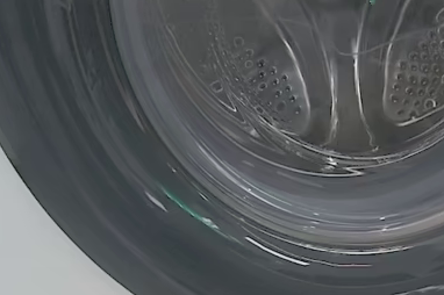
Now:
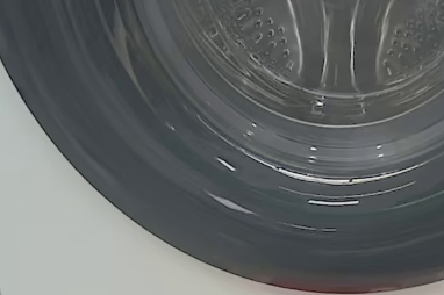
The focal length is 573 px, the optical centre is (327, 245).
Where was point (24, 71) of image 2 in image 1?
[30, 162]
